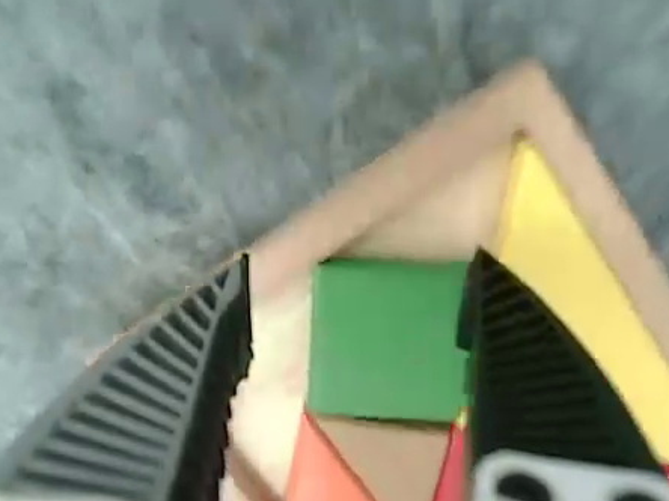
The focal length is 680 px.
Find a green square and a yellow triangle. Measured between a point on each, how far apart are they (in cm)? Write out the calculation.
Green square: at (384, 355), depth ≈ 15.5 cm
Yellow triangle: at (546, 245), depth ≈ 15.2 cm
Difference across the image ≈ 4.4 cm
Depth difference = 15.5 − 15.2 = 0.3 cm
Total distance = √(difference across the image² + depth difference²) = √(4.4² + 0.3²) = 4.4 cm
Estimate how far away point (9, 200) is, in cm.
15.7
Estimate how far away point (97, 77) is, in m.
0.151
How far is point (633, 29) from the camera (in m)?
0.150
